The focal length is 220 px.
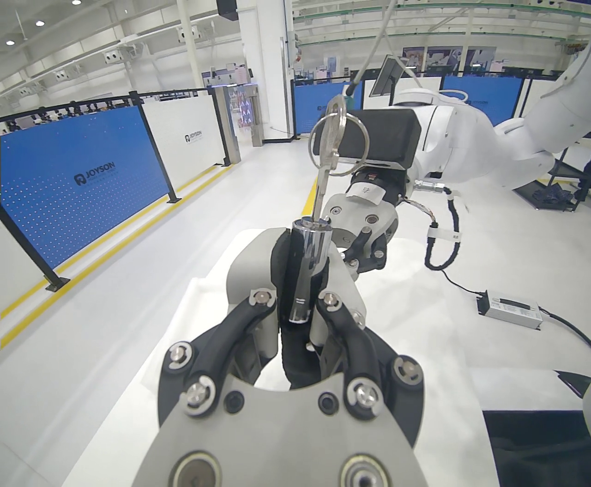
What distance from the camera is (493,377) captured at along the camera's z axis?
57.9cm

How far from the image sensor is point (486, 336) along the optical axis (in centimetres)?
104.1

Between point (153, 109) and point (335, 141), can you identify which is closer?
point (335, 141)

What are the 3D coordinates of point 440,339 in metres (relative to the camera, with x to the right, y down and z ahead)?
(0.304, 0.177, 0.411)

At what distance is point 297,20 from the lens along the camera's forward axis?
4.250m

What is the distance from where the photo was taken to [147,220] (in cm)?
241.6

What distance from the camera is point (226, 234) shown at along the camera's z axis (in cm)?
201.3

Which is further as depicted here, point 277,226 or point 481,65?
point 481,65

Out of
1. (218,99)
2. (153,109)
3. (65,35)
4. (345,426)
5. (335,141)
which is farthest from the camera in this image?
(65,35)

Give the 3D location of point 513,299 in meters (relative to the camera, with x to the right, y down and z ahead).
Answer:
(1.241, 0.280, 1.104)

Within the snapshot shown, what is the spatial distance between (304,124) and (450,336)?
5.245m

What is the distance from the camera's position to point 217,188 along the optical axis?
2990 mm

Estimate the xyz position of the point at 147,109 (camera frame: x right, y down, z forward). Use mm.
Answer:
(-1426, -1467, 2236)

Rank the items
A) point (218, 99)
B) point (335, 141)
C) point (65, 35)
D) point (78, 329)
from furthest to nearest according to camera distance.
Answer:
point (65, 35), point (218, 99), point (78, 329), point (335, 141)

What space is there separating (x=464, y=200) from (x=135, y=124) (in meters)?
3.350

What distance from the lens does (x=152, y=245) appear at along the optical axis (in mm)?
1996

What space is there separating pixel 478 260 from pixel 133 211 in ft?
10.096

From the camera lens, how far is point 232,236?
1965 millimetres

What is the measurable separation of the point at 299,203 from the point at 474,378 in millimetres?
2022

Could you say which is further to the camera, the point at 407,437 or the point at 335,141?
the point at 335,141

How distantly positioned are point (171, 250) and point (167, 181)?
1198mm

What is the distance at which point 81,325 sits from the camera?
1.313 m

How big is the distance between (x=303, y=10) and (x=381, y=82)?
416.7 cm
